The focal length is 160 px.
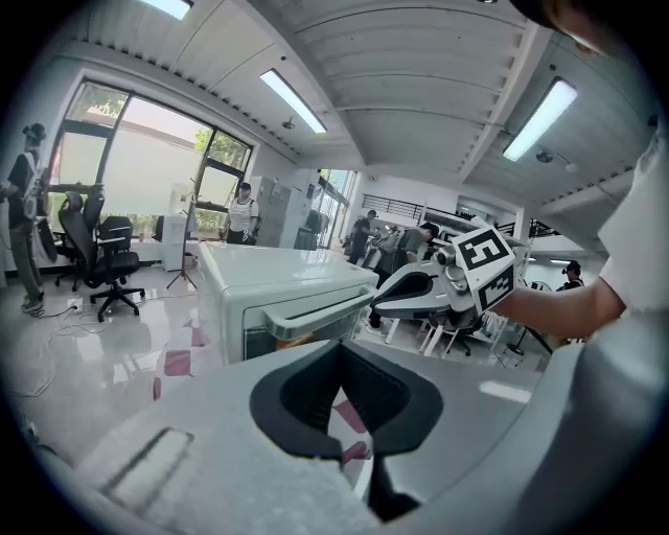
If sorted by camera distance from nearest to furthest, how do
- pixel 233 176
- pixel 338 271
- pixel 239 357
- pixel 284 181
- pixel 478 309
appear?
pixel 478 309 < pixel 239 357 < pixel 338 271 < pixel 233 176 < pixel 284 181

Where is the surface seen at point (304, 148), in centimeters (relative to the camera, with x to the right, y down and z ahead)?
(-78.2, -280.8, 329.5)

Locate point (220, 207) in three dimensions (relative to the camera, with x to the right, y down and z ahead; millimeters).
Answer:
(-2423, -1187, 2739)

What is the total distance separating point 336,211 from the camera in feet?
14.036

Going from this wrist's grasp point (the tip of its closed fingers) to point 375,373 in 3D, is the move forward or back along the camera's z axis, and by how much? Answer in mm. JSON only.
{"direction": "back", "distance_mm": 41}

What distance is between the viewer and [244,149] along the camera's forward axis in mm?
2701

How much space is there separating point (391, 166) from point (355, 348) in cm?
360.1

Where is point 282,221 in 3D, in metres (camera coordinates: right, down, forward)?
(-1.266, -1.019, 3.517)

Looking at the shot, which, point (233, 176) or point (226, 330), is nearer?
point (226, 330)

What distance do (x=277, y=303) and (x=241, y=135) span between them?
3.883 metres

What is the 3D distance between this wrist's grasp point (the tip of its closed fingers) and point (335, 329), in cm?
34.8

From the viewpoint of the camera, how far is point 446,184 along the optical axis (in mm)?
2483

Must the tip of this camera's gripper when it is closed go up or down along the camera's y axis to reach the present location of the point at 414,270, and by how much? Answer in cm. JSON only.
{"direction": "up", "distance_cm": 4.5}

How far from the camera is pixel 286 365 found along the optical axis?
0.227ft

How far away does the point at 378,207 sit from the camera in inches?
157.09

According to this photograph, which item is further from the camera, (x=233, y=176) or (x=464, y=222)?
(x=233, y=176)

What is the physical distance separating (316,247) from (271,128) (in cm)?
311.6

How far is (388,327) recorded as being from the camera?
2.083 m

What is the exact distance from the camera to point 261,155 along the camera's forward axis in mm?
2870

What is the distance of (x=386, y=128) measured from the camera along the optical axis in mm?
1970

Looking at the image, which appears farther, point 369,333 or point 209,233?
point 209,233

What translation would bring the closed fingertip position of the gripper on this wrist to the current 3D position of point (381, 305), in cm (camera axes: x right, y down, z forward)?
(5.5, 0.6, 10.8)

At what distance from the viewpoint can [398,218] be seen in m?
3.802

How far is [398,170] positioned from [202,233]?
4145 mm

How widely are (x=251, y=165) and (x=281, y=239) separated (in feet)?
5.942

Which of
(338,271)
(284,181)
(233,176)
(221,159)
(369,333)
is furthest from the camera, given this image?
(284,181)

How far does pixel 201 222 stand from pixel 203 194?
1.743 ft
